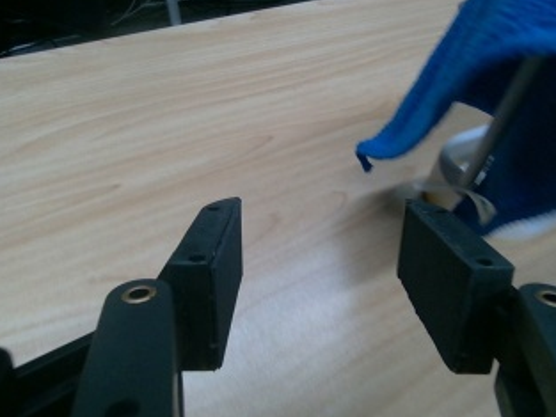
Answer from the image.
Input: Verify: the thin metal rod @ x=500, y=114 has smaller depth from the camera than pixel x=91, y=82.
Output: yes
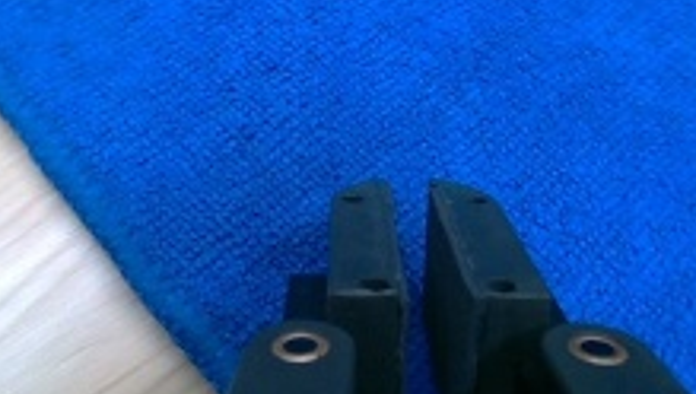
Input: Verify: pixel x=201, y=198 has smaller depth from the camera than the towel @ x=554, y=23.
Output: yes
